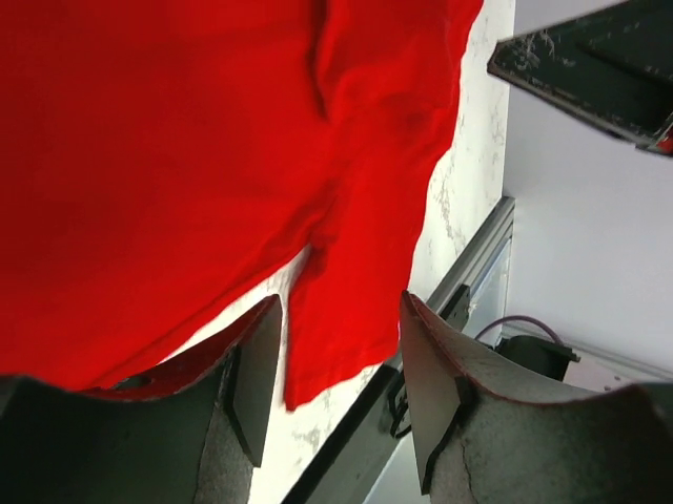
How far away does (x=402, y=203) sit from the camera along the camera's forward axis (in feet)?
1.15

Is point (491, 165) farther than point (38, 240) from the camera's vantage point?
Yes

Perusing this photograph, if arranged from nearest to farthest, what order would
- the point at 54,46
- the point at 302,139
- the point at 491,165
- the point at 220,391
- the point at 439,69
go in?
the point at 220,391, the point at 54,46, the point at 302,139, the point at 439,69, the point at 491,165

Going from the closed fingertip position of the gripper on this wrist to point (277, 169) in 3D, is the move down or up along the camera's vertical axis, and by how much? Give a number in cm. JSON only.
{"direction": "up", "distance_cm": 6.4}

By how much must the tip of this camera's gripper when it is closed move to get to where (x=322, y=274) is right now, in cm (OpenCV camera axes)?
(-1.1, -0.6, 10.7)

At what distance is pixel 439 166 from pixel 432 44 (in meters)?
0.13

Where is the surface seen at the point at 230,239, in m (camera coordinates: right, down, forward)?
(-0.057, -0.007, 0.209)

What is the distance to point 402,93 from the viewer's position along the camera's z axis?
0.973 feet

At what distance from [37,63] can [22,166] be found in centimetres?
3.3

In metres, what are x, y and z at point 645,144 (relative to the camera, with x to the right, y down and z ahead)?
(0.140, -0.051, 0.188)

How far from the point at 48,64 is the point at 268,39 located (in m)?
0.10

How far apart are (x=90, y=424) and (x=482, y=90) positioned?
477 millimetres

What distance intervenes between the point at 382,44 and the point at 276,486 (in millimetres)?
320

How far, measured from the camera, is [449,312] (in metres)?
0.52

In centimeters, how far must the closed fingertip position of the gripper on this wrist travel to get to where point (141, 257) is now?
8.8

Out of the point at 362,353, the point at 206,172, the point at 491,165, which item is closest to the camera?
the point at 206,172

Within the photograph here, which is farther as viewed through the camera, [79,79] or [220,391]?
[79,79]

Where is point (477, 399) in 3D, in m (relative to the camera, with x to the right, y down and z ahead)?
(0.022, 0.023, 0.066)

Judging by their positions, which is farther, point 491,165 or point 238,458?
point 491,165

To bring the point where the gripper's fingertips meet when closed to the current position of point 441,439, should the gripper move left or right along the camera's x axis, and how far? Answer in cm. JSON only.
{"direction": "right", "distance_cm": 2.3}

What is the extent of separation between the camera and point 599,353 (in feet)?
2.43

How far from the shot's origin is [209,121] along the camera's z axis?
0.18 meters

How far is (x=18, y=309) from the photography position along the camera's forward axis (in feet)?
0.46

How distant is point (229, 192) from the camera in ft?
0.66

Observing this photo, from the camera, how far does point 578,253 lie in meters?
0.66

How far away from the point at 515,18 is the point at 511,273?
0.42 metres

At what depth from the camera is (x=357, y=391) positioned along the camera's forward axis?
0.38m
